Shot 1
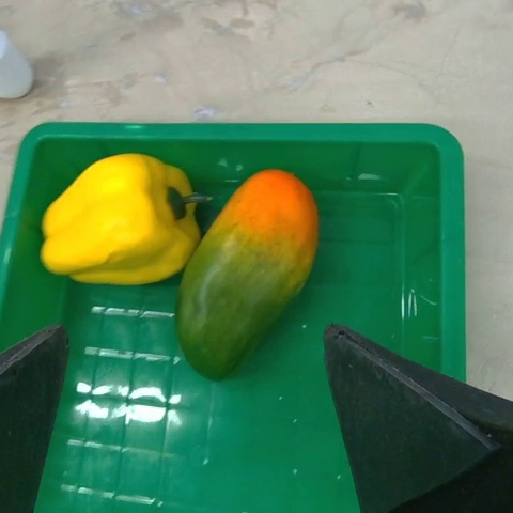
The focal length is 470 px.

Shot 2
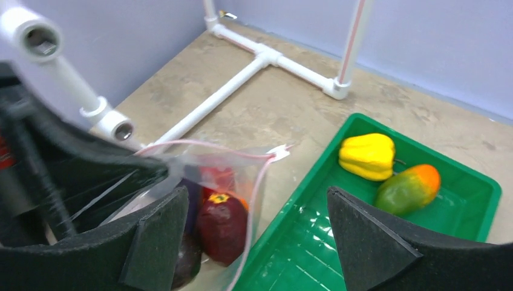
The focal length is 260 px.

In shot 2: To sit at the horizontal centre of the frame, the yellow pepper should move left.
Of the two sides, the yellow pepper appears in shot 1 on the left.
